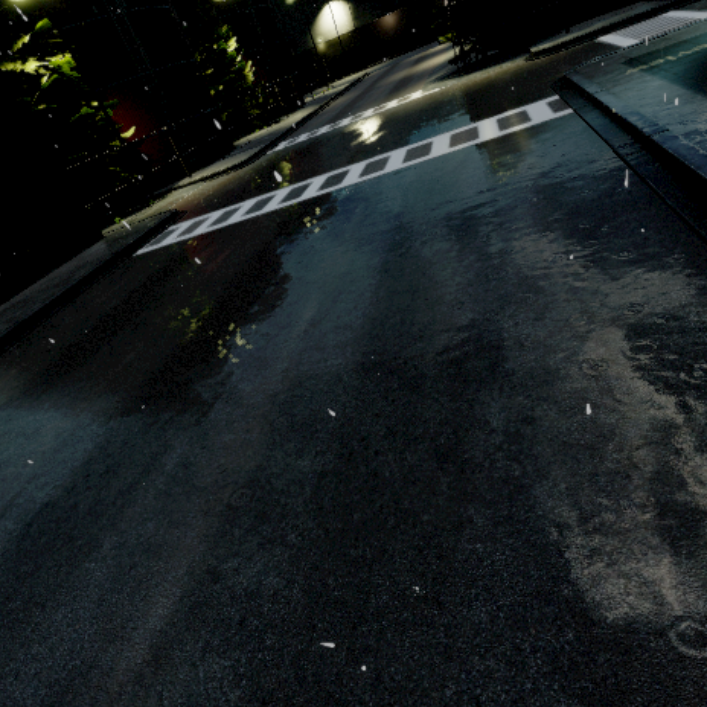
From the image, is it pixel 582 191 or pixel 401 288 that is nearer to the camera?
pixel 401 288

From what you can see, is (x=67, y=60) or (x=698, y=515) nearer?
(x=698, y=515)

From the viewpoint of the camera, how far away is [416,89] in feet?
101

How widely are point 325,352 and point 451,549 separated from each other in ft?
12.2

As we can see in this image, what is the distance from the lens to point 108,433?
6.87 metres

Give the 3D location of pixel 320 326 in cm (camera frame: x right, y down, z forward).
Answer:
(-50, -37, 745)

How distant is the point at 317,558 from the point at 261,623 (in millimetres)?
633

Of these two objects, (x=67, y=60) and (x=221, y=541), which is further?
(x=67, y=60)

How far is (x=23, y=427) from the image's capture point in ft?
26.6

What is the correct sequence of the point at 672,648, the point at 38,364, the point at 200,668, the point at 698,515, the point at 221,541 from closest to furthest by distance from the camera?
the point at 672,648
the point at 698,515
the point at 200,668
the point at 221,541
the point at 38,364

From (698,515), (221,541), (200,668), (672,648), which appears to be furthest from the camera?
(221,541)

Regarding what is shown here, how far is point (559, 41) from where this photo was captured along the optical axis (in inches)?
920

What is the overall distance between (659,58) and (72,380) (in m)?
16.1

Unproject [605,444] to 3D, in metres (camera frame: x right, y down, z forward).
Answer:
(2.00, 0.73, 3.82)

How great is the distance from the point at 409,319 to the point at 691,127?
237 inches

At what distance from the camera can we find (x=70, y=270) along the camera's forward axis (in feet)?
59.1

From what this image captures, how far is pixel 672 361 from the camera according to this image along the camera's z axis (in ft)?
14.3

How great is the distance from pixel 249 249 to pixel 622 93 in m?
9.48

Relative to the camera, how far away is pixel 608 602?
2812 mm

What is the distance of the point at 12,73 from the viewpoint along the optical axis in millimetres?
25249

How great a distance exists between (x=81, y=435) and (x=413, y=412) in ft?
16.9

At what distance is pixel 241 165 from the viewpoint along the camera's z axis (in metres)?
28.5

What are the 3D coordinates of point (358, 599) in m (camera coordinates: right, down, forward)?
(0.04, 1.79, 3.37)
